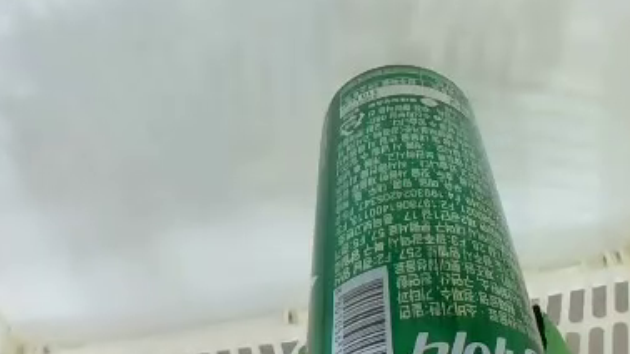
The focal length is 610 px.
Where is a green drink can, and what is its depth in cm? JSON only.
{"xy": [424, 299], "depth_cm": 11.6}
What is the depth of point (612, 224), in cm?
28.0
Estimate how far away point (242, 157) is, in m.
0.252
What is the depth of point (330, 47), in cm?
22.7
